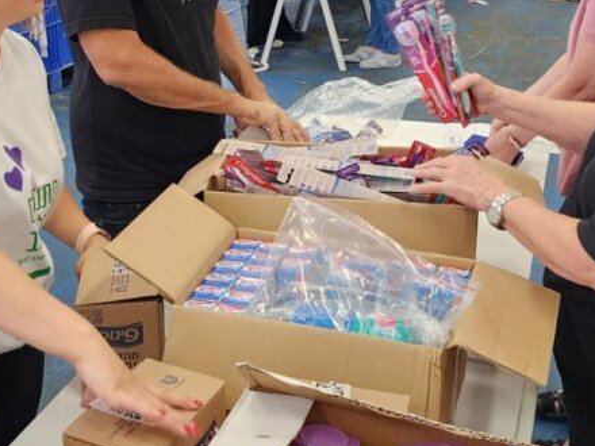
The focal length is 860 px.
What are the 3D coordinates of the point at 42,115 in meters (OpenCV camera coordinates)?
(-0.41, -0.17, 1.37)

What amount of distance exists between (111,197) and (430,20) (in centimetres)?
81

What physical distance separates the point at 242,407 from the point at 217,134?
3.56 feet

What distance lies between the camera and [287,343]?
117cm

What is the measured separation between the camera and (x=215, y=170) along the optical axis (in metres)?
1.65

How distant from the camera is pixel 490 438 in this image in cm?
99

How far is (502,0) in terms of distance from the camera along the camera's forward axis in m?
7.57

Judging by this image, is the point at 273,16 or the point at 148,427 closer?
the point at 148,427

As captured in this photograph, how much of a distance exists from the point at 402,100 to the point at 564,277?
1.97 metres

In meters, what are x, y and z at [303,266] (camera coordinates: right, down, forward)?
(0.01, 0.07, 1.34)

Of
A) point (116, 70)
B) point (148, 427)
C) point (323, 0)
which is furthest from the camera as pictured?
point (323, 0)

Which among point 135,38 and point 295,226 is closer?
point 295,226

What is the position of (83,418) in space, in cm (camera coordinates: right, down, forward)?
(-27, 24, 107)

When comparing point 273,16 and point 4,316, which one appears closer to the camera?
point 4,316

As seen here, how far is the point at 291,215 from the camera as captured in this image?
4.84 ft

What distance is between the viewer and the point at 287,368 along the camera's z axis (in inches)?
46.4

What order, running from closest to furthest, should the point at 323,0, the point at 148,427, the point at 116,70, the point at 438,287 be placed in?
the point at 148,427 → the point at 438,287 → the point at 116,70 → the point at 323,0

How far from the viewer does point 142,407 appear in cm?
101

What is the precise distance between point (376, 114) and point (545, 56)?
323 cm

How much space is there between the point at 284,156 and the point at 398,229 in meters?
0.30

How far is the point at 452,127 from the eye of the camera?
255 centimetres

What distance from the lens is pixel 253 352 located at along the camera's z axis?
119 centimetres

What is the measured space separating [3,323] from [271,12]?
229 inches
